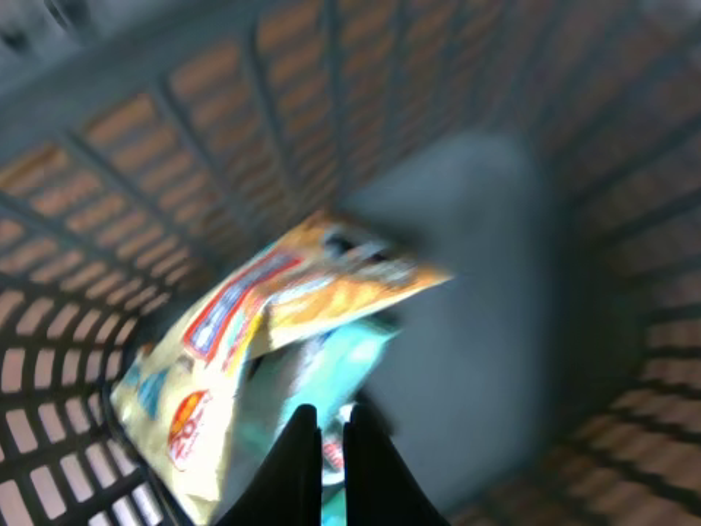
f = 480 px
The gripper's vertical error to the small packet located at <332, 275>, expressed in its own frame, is 5.4 cm down.
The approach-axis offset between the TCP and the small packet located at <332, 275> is 17.2 cm.
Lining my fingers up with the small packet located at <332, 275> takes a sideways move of 0.3 cm to the right.
